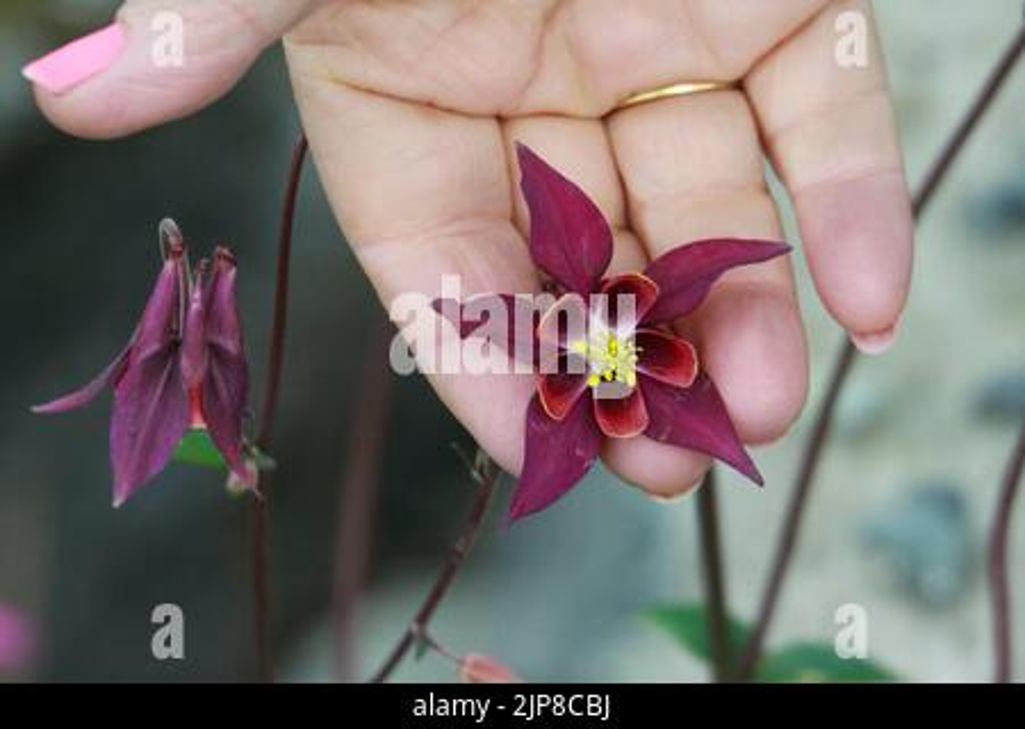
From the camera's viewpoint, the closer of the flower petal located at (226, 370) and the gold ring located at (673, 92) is the flower petal.
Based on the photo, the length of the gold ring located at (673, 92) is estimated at 2 cm.
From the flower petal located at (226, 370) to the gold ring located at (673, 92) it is 9 cm.
